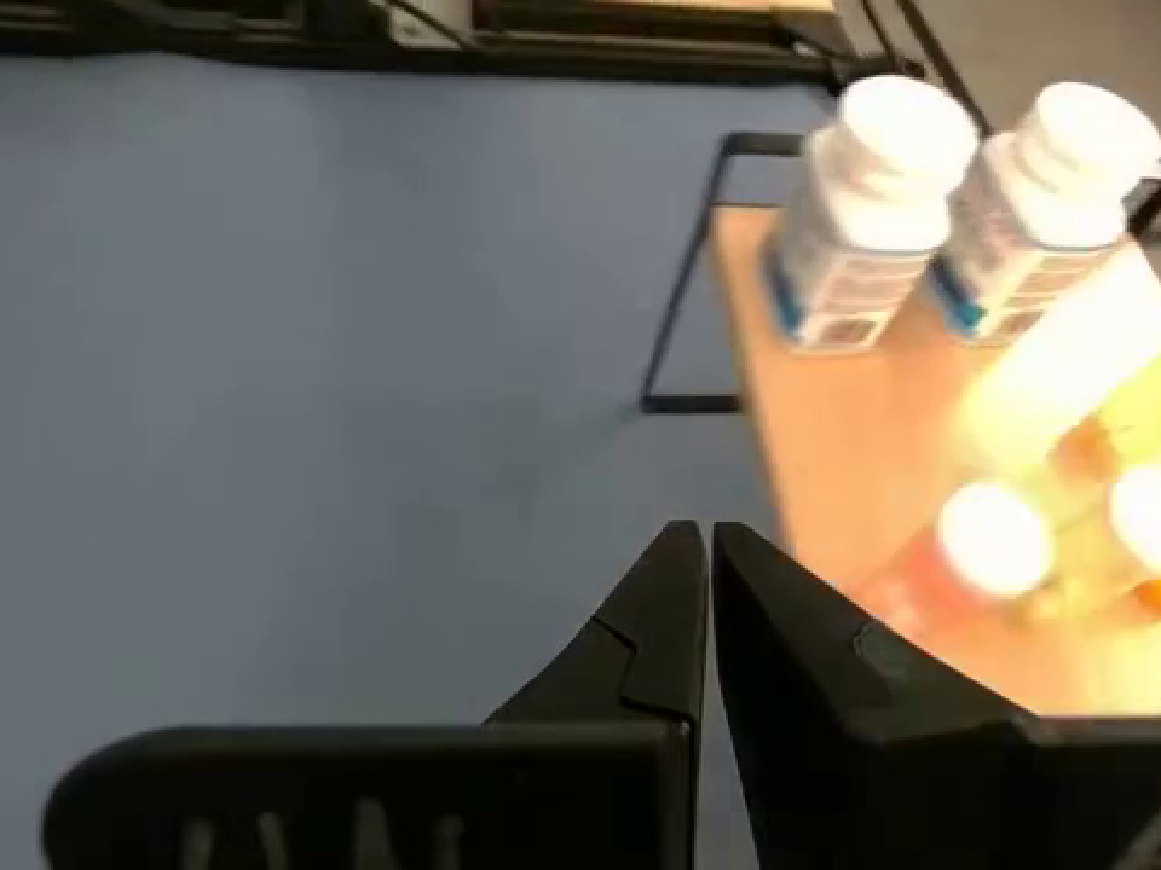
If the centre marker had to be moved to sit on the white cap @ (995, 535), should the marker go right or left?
right
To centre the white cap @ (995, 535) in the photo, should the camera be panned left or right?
right
